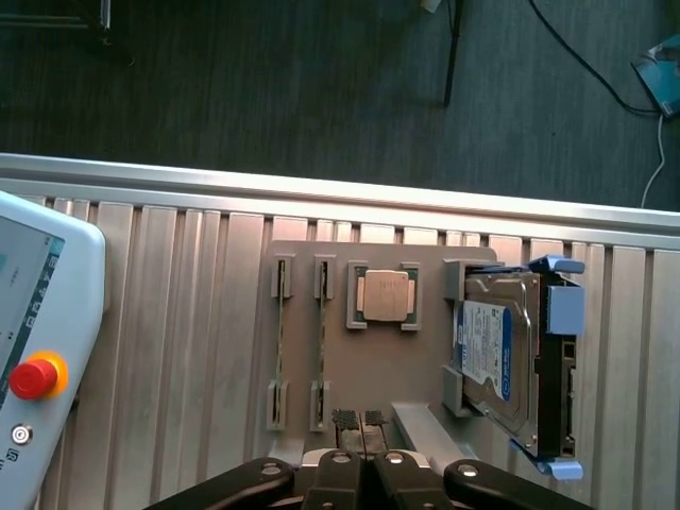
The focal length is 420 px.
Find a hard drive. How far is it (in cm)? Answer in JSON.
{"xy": [515, 358], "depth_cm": 25.0}
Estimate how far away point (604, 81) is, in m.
1.286
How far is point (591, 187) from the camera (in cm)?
126.0
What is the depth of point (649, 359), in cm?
38.9
